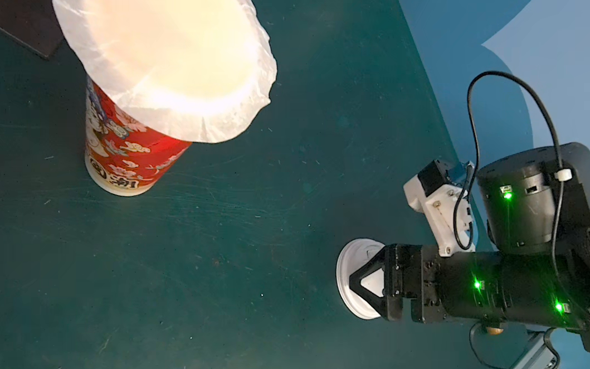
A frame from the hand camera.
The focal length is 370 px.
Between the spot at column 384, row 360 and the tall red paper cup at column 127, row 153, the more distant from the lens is the spot at column 384, row 360.
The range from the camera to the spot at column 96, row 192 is 12 inches.
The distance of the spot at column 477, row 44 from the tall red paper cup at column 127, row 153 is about 22 inches.
